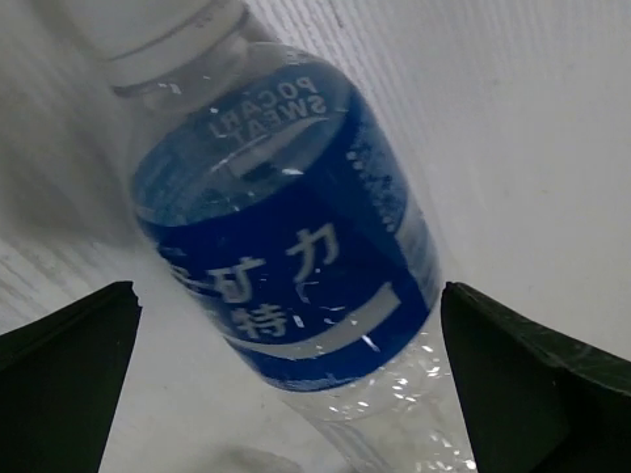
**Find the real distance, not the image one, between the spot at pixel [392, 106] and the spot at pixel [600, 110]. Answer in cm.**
Around 9.9 cm.

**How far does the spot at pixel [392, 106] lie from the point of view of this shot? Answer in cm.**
Around 16.8 cm.

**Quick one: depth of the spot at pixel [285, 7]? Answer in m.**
Around 0.137 m.

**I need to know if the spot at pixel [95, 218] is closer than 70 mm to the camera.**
No.

